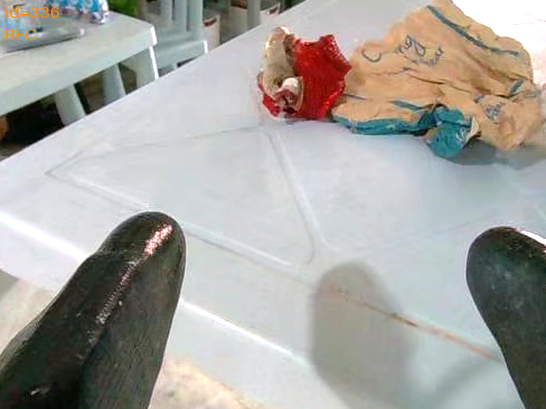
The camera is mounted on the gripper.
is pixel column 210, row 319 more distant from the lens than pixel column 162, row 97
Nope
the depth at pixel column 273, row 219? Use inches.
8.1
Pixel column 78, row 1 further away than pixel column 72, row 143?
Yep
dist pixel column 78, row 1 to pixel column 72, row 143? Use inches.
42.1
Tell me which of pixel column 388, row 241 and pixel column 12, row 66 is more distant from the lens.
pixel column 12, row 66
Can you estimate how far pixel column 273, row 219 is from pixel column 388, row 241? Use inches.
2.0
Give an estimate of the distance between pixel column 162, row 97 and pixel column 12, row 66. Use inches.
33.4
